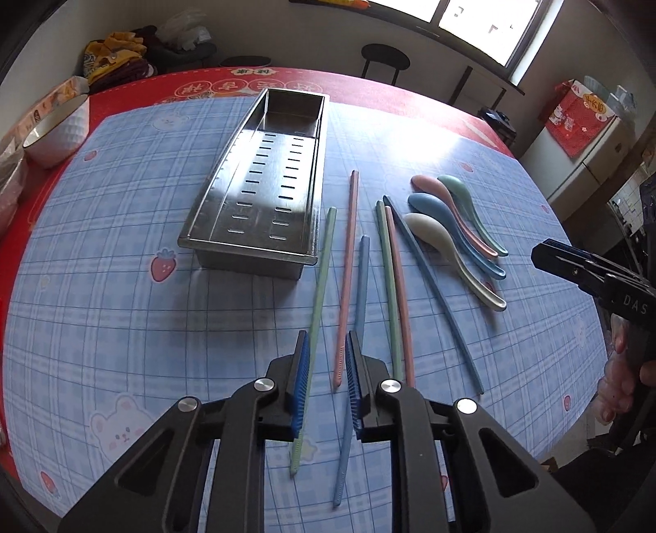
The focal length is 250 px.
* **3D dist the pink chopstick at (349, 263) to the perforated steel tray at (246, 249) (centimetres):** 9.0
* **the green chopstick at (322, 279) distance from viewpoint (centimetres):** 20.5
* **pixel (195, 269) range from camera (centimetres):** 18.5
* **the light blue chopstick at (362, 287)-the perforated steel tray at (246, 249) closer to camera:** perforated steel tray
* **the pink chopstick at (349, 263) observed depth (centimetres):** 21.4
* **pixel (436, 411) or pixel (321, 83) farther away:** pixel (321, 83)
* **measured depth of pixel (340, 140) (centimetres):** 31.1
